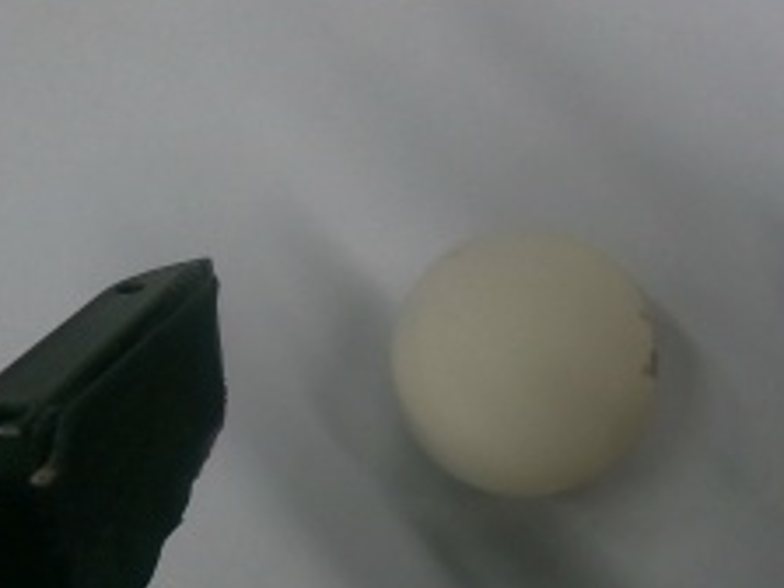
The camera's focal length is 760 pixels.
How much jaw opening does the ball at [526, 362] require in cm? A rough figure will do.

Approximately 4 cm.

